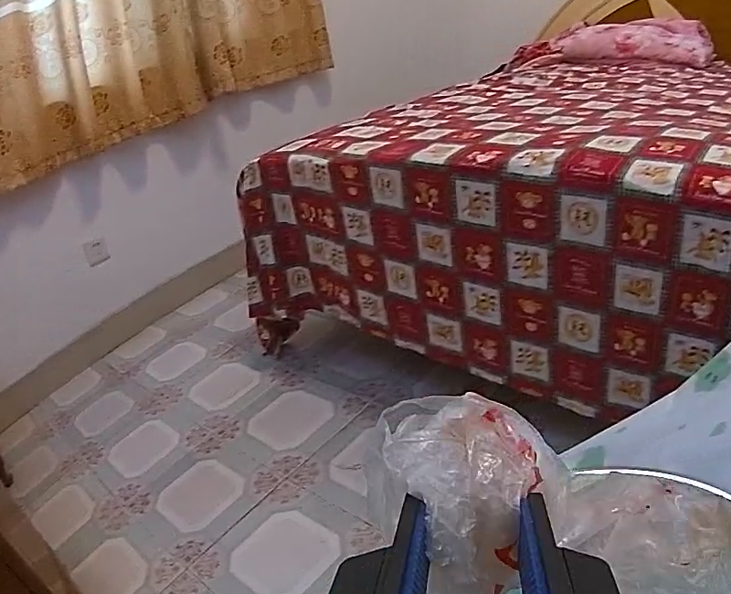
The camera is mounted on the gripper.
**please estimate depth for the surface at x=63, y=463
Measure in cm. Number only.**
141.0

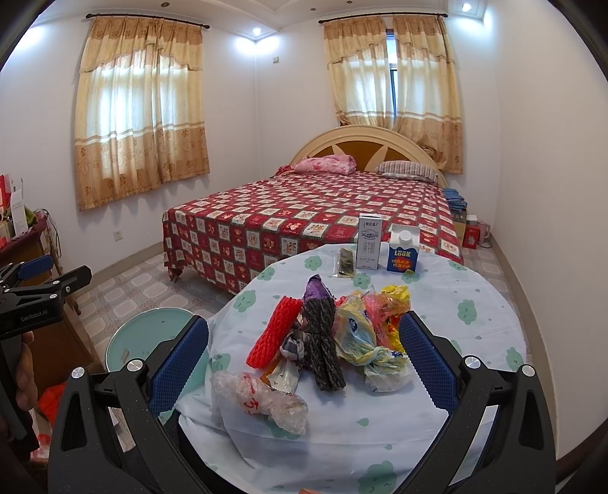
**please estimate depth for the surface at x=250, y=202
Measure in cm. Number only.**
132.5

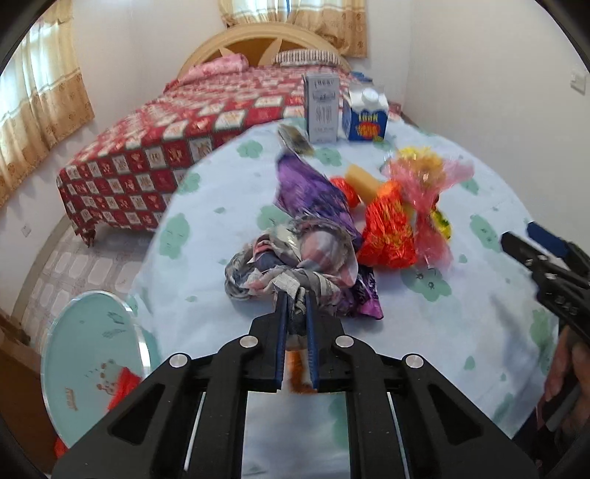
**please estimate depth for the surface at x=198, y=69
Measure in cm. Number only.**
156.7

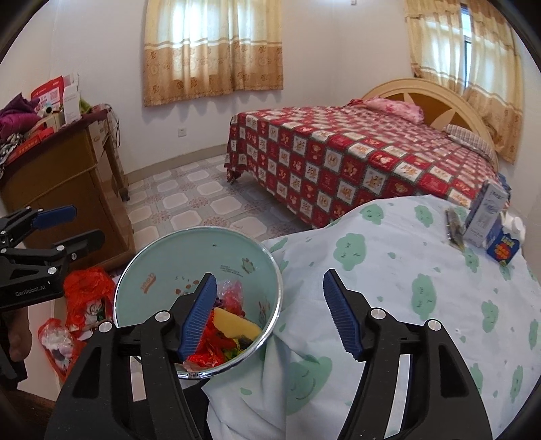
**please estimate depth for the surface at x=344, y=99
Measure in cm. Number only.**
249.5

